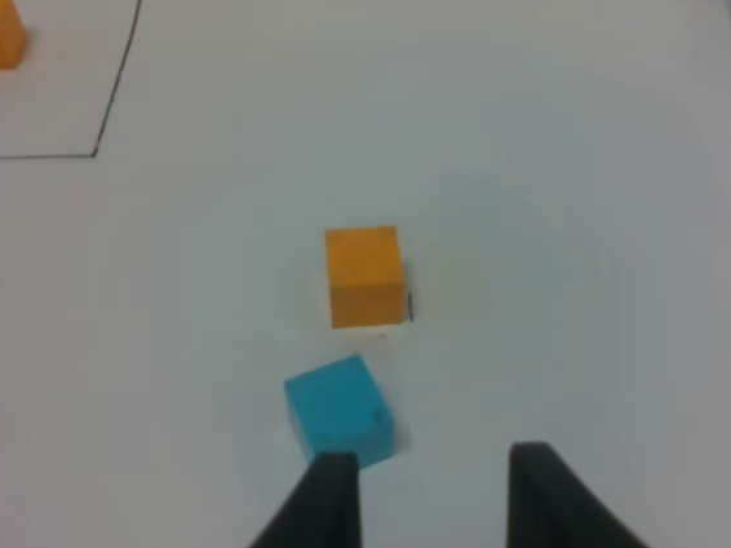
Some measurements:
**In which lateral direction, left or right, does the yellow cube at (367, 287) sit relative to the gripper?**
Left, I think.

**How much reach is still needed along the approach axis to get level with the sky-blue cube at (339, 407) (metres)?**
Close to 0.221m.

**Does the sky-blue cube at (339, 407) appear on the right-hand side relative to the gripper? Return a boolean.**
false

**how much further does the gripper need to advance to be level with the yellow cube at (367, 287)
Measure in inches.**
11.3in along the approach axis.

